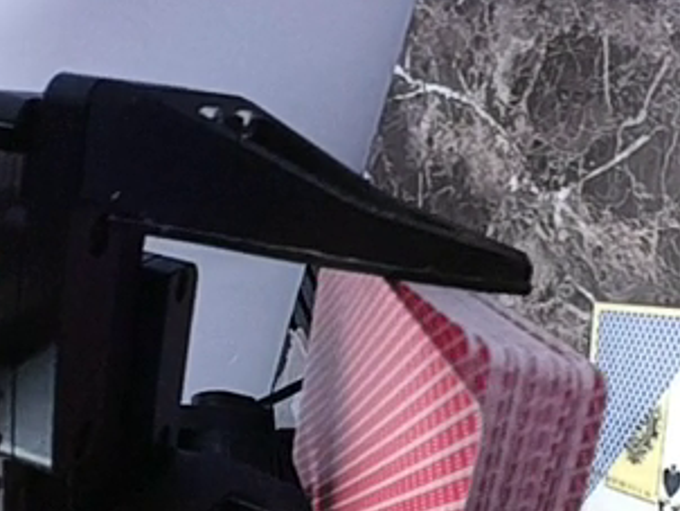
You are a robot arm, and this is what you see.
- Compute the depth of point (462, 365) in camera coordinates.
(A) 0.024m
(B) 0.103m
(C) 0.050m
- B
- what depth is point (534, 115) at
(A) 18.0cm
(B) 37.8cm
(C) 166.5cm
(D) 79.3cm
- B
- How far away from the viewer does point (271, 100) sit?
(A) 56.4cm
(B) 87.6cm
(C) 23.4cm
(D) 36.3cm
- A
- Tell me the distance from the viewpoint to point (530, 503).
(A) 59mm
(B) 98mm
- B
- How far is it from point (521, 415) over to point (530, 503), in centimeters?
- 1.3cm
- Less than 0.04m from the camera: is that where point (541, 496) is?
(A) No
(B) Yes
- A
